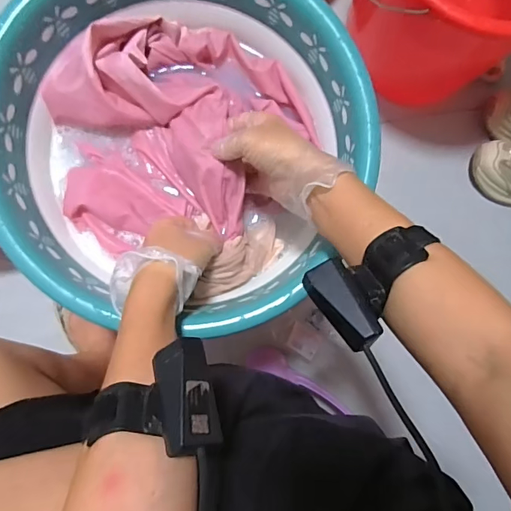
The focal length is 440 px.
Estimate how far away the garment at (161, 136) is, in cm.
46.0
